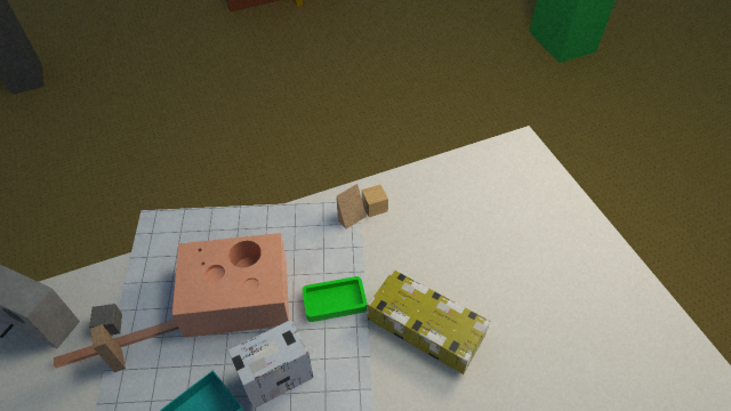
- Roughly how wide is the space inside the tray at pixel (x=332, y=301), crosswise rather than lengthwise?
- 1.9 inches
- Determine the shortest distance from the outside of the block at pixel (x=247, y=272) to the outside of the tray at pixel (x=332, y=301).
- 1.0 inches
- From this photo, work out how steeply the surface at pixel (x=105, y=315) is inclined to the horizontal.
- 0°
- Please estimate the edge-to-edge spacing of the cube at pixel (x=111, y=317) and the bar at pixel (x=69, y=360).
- 0.4 inches
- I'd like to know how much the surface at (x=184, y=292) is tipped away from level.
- 0°
